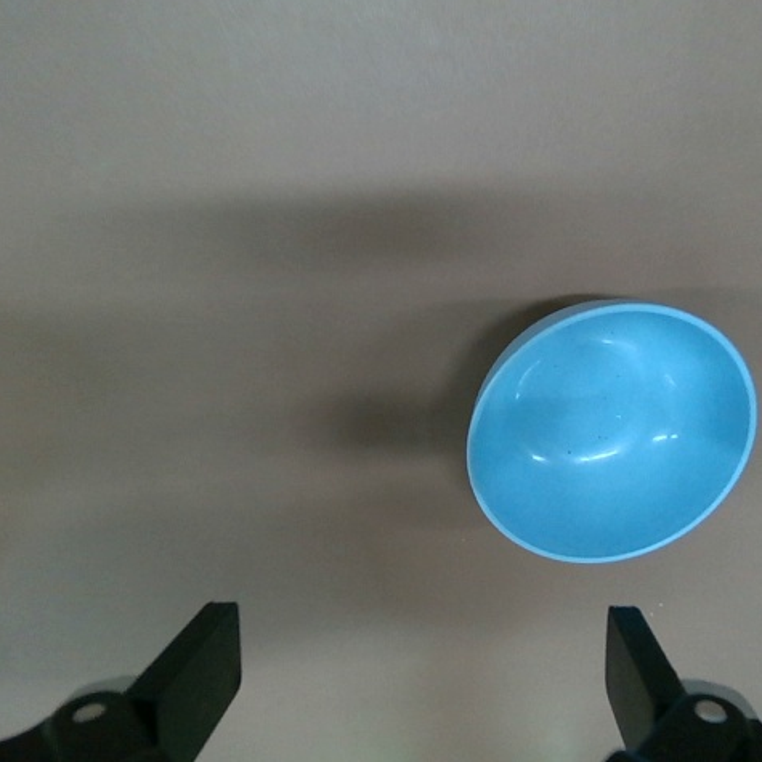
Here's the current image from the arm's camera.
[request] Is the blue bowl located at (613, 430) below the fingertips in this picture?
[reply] no
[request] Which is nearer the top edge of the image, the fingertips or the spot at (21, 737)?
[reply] the fingertips
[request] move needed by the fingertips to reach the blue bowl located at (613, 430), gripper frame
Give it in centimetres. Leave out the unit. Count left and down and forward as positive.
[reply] -8.9, -2.3, +17.0
